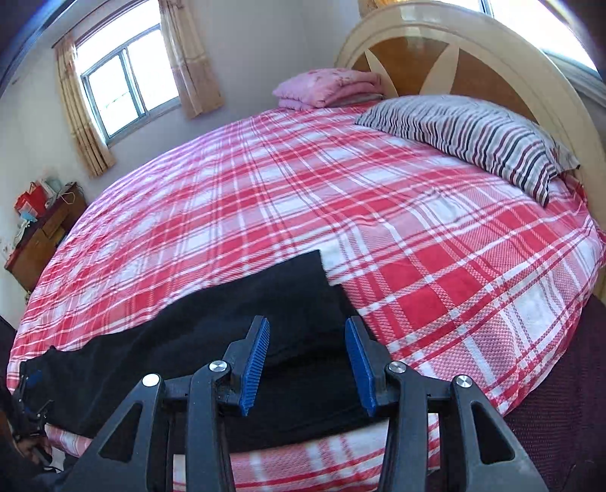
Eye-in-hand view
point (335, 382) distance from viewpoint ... 0.13 metres
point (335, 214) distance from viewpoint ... 0.30 metres
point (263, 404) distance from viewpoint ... 0.13 metres
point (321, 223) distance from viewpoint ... 0.28 metres
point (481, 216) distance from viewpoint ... 0.21 metres
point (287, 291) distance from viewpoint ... 0.20 metres
